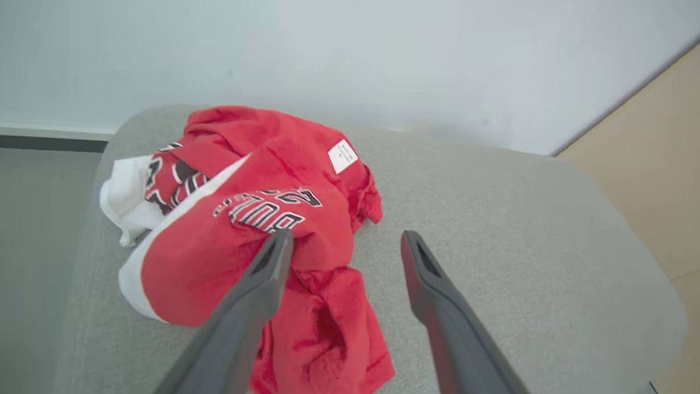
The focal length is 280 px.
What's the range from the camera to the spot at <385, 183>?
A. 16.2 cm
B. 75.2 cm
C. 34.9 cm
C.
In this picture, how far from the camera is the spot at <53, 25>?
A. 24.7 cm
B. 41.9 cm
B.
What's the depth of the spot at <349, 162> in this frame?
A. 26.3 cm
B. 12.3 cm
A.
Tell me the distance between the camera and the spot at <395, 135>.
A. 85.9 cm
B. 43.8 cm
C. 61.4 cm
B.
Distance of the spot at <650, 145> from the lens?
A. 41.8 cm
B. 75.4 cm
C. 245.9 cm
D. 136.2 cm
B.
